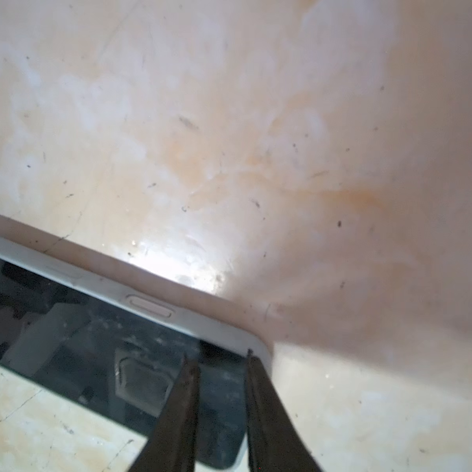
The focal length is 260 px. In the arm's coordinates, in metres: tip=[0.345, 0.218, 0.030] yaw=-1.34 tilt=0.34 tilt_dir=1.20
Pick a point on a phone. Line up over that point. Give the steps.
Phone: pixel (73, 330)
Spot straight below the gripper: (223, 365)
Error right in the picture ~ -0.070 m
Error up in the picture ~ 0.001 m
Picture right, in the arm's axes = (cos(yaw), sin(yaw)) = (cos(-1.34), sin(-1.34)) = (0.229, -0.973)
Picture up, in the arm's axes = (-sin(yaw), cos(yaw)) = (0.973, 0.229)
Move = error right * picture right + error up * picture up = -0.070 * (0.229, -0.973) + 0.001 * (0.973, 0.229) = (-0.015, 0.068) m
New position = tip + move = (0.345, 0.218) + (-0.015, 0.068) = (0.330, 0.286) m
Distance to move = sqrt((-0.015)**2 + 0.068**2) = 0.070 m
Lined up already (within 0.02 m)? 0.070 >= 0.02, so no
